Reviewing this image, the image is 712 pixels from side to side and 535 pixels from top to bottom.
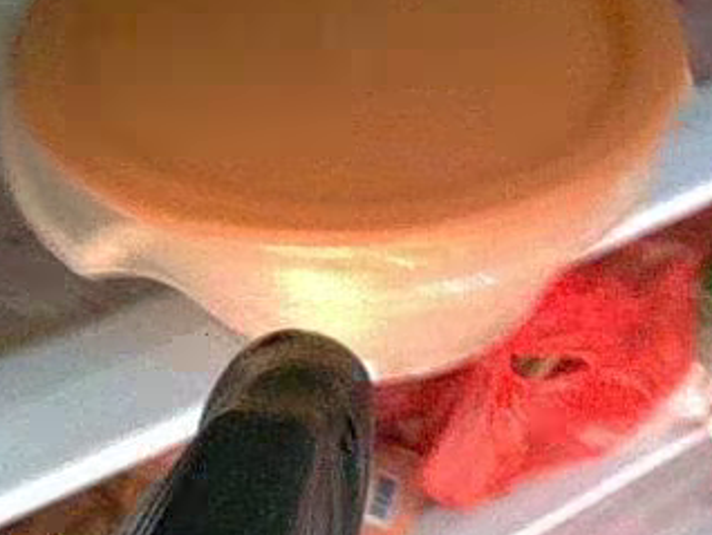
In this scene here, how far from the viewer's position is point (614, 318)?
1.172 feet

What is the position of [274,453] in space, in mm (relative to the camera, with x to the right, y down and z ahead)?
(-6, 15, 73)

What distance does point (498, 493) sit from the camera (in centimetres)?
39.0

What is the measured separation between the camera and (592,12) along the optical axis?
199 millimetres

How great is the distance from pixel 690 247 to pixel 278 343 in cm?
29.9

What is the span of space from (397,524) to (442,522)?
0.091ft

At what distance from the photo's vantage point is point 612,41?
0.19 metres

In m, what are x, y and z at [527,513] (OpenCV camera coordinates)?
(0.076, 0.110, 0.395)

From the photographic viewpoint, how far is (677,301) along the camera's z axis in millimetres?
360

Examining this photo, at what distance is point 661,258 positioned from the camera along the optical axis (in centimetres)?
36.1

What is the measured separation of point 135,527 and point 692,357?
34.4 centimetres

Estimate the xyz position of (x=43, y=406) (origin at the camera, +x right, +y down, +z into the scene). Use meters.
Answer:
(-0.060, 0.027, 0.188)

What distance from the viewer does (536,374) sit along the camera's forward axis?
36.9 centimetres

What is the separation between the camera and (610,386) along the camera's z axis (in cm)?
36.9

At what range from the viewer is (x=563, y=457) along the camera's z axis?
383mm
